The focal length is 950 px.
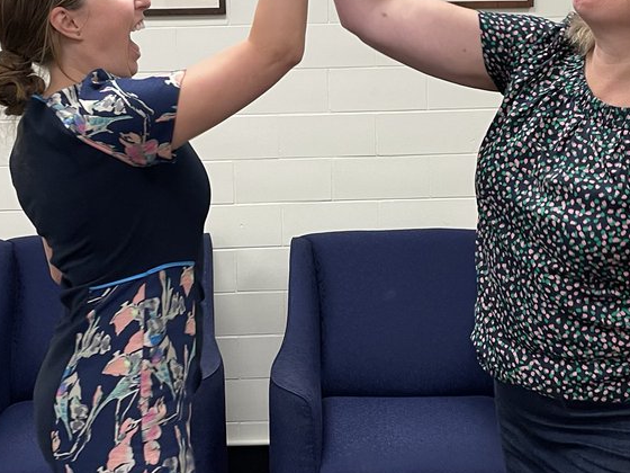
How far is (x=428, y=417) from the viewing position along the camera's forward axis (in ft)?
8.90

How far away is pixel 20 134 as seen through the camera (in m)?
1.47

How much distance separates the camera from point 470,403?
282 cm

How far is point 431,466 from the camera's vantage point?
2.45 m

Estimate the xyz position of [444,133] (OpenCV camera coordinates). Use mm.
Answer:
(424, -337, 3079)

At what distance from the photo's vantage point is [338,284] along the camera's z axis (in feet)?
9.66

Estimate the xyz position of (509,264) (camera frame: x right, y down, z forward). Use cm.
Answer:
(27, 4, 134)

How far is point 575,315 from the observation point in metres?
1.28

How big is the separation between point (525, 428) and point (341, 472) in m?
1.11

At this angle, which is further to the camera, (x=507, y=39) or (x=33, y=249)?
(x=33, y=249)

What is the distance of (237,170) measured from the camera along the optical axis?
3066 mm

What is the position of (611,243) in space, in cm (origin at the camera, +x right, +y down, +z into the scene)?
(37, 1, 121)

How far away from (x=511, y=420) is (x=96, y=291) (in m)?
0.67

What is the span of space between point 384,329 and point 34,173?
1.65 metres

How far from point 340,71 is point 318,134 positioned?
215 mm

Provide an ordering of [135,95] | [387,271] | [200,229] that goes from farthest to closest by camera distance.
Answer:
[387,271] > [200,229] > [135,95]

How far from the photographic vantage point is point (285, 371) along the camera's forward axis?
250 cm

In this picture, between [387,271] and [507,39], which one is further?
[387,271]

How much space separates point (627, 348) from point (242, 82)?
0.65 metres

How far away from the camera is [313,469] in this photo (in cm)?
243

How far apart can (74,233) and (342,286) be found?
5.10ft

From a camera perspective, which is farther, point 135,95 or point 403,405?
point 403,405

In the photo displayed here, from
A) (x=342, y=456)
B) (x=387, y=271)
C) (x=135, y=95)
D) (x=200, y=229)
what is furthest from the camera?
(x=387, y=271)
